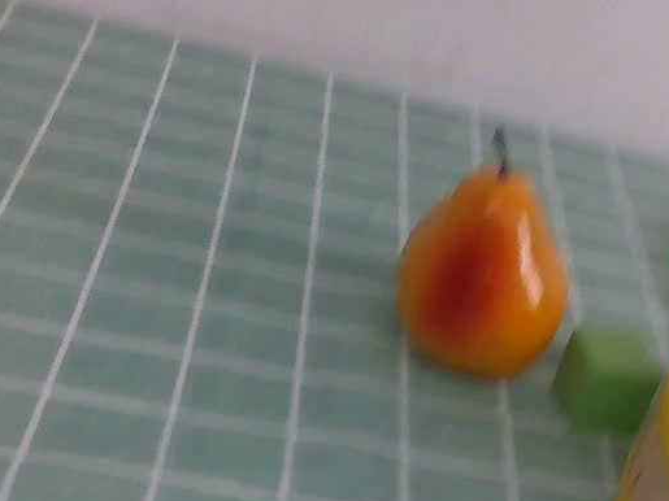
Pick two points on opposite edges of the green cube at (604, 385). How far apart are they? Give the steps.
Physical size: about 5.0 cm
Edges: (586, 430), (627, 333)
Size in the image = sqrt((627 - 586)^2 + (430 - 333)^2) = 105 px
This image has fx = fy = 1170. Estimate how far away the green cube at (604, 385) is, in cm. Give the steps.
Depth = focal length * physical size / size in the image = 1170 * 5.0 / 105 = 55.7 cm
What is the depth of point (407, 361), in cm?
55.0
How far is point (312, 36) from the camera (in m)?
0.782
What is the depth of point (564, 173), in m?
0.764
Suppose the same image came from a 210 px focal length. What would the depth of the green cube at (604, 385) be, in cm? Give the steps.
Depth = focal length * physical size / size in the image = 210 * 5.0 / 105 = 10.0 cm
